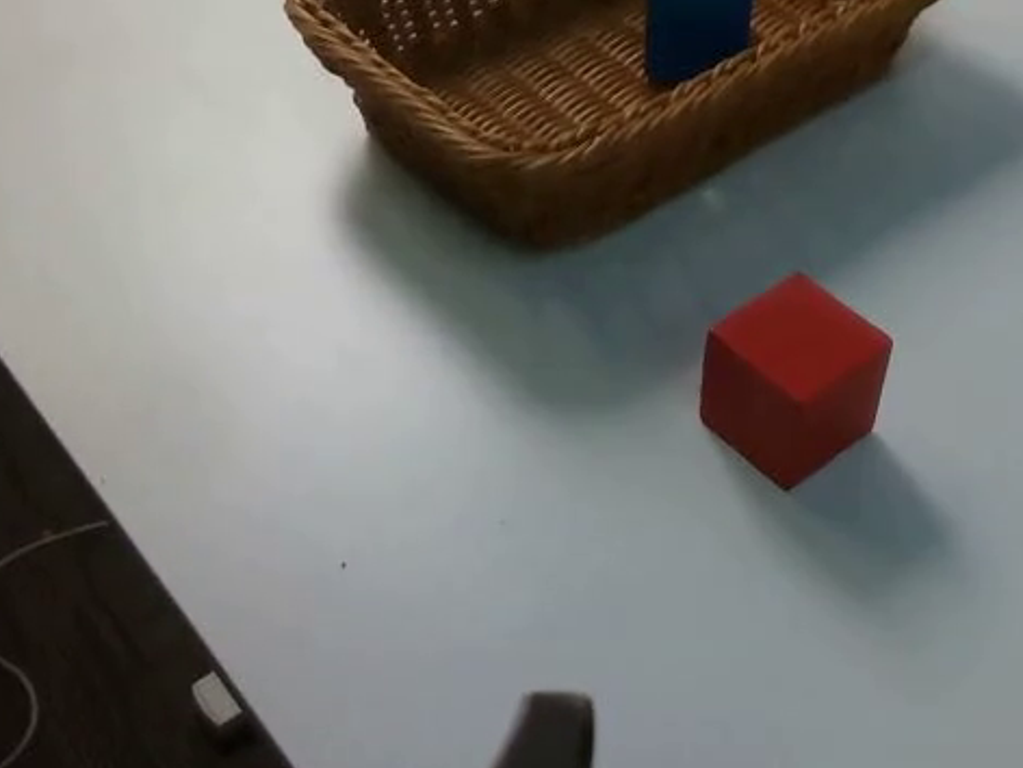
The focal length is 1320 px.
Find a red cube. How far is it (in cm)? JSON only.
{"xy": [796, 363], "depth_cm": 46.4}
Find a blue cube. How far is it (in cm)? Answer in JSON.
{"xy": [701, 5], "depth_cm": 61.6}
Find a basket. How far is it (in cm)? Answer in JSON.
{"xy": [484, 29], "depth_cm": 67.7}
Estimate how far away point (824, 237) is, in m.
0.592
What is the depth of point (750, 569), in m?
0.470
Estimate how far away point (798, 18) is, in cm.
70.0
